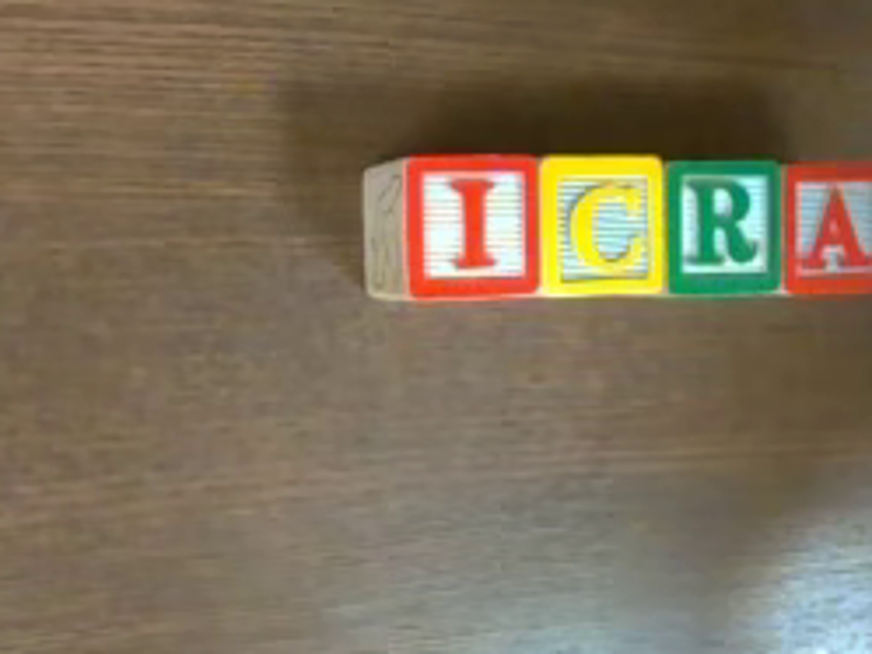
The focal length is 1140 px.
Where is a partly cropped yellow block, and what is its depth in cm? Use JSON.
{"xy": [604, 211], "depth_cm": 24.7}
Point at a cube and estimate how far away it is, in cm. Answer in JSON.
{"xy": [835, 190], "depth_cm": 26.6}
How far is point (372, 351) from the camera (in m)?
0.264
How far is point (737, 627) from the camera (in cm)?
30.1
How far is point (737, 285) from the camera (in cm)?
25.9
